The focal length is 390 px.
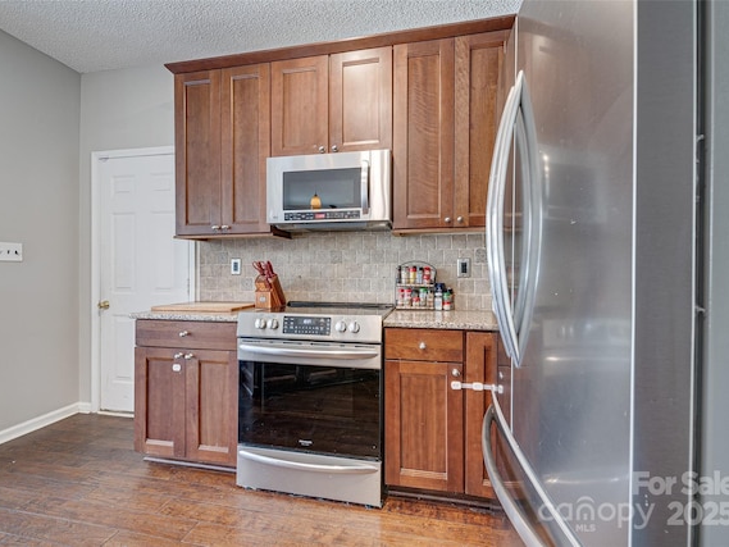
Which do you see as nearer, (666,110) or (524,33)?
(666,110)

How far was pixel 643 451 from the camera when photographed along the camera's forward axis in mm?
460

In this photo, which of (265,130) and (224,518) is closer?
(224,518)

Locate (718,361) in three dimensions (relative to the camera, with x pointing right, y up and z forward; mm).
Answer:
(401, -100, 452)

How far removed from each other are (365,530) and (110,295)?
2634 mm

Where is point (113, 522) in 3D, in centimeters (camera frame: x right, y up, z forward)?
(-117, -115, 177)

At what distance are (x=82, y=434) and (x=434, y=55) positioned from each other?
338 centimetres

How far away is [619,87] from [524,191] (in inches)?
12.8

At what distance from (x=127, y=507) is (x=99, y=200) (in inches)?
92.3

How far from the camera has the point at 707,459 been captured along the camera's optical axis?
46cm

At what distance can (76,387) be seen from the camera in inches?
122

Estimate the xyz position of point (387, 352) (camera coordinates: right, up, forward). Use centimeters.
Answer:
(11, -40, 194)

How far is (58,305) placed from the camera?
9.68 feet

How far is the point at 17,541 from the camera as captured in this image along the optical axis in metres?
1.63

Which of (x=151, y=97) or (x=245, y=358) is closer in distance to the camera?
(x=245, y=358)

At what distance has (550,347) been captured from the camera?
678 mm

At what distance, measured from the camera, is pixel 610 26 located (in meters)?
0.51

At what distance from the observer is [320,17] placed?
243 cm

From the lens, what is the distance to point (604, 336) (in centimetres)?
53

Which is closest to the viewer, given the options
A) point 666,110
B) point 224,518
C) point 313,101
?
point 666,110

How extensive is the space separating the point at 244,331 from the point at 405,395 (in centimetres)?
91

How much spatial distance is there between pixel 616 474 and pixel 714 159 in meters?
0.39

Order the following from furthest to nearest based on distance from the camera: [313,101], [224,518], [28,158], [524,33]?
[28,158], [313,101], [224,518], [524,33]
